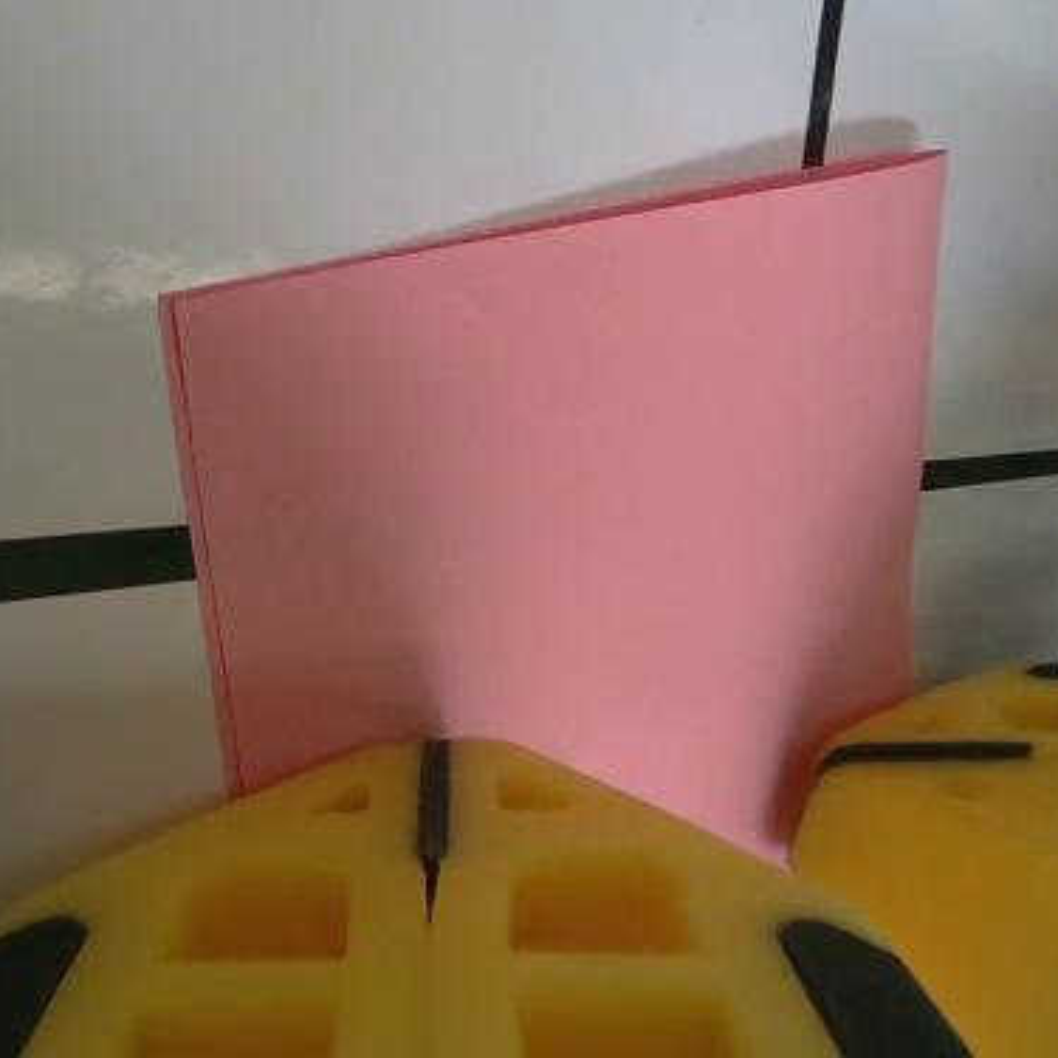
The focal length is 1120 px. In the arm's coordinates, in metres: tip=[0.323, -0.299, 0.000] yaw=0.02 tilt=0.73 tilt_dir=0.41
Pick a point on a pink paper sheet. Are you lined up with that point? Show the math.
Pink paper sheet: pixel (560, 486)
Where the gripper would land if lowered straight down: (429, 793)
Error right in the image ≈ 0.012 m
Error up in the image ≈ 0.026 m
Image right, in the arm's axes = (cos(yaw), sin(yaw)) = (cos(0.02), sin(0.02)) = (1.000, 0.020)
Image up, in the arm's axes = (-sin(yaw), cos(yaw)) = (-0.020, 1.000)
Move = error right × image right + error up × image up = 0.012 × (1.000, 0.020) + 0.026 × (-0.020, 1.000) = (0.011, 0.026) m
Target = tip + move = (0.323, -0.299) + (0.011, 0.026) = (0.334, -0.273) m
Distance to move = √(0.011² + 0.026²) = 0.028 m
Lined up (within 0.02 m)? 0.028 ≥ 0.02, so no
